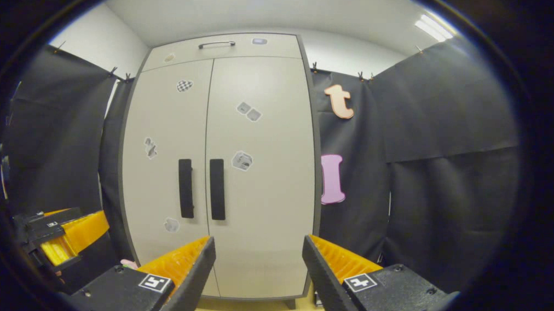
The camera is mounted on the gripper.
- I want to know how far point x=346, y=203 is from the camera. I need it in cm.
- ~93.7 centimeters
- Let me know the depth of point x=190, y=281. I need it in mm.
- ~64 millimeters
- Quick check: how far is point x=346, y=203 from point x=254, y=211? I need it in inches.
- ~29.3 inches
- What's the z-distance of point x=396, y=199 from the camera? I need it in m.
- ~0.897 meters
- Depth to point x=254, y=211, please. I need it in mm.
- ~377 millimeters
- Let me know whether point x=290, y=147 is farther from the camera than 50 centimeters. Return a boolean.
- False
